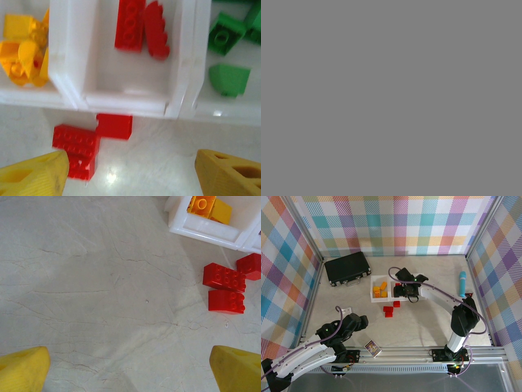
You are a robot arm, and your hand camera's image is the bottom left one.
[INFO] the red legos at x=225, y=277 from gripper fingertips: 22cm
